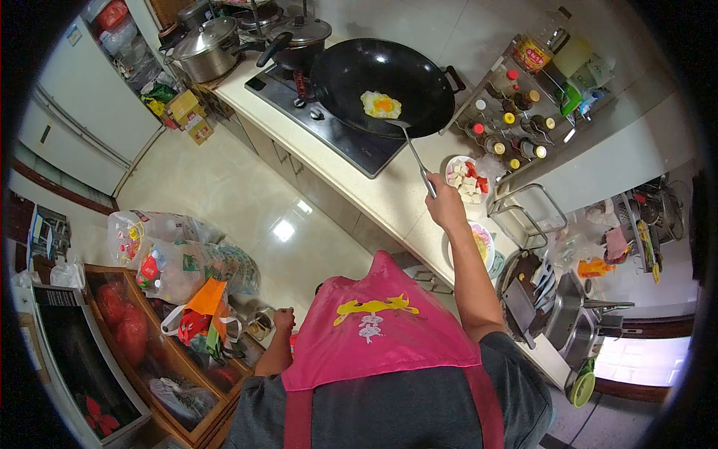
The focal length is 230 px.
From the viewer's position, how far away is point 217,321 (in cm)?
73.8

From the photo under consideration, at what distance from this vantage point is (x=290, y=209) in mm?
1560

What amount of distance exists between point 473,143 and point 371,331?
855 millimetres

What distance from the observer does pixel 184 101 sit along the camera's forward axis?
119.4 centimetres

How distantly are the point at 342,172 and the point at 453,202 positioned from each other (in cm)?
40.8

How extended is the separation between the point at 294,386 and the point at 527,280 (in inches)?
34.12

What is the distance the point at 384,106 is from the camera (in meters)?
0.716

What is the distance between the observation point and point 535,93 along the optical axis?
14.77 inches

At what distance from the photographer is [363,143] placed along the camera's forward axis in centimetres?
74.8

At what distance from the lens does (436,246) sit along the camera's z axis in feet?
2.378

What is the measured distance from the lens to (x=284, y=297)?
1410 millimetres

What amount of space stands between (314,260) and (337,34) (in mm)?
1327

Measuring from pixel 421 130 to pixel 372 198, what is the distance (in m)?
0.298

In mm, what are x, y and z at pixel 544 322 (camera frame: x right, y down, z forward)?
(797, 404, 687)

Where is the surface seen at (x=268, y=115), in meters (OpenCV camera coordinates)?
(-0.347, -0.435, 0.757)

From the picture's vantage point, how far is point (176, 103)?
3.842 feet

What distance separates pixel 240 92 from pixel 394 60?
0.648 meters

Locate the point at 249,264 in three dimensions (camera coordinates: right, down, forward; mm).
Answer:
(-685, 223, 1316)
